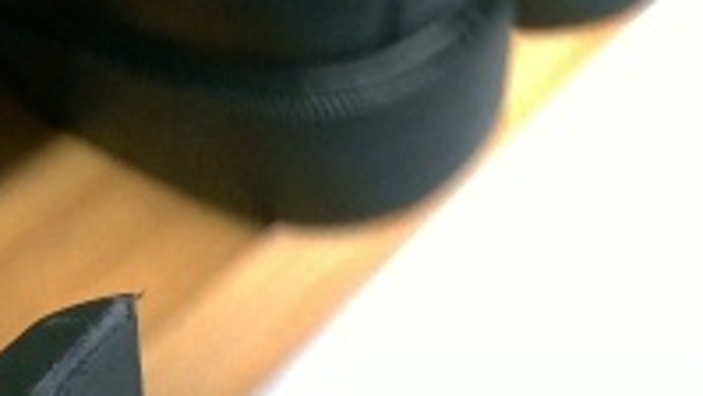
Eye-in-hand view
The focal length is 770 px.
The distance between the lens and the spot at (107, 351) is 88mm.
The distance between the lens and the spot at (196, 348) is 147mm.
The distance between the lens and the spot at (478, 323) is 156mm.
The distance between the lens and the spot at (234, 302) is 153mm.
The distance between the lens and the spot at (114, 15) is 141mm.
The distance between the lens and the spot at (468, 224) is 170mm.
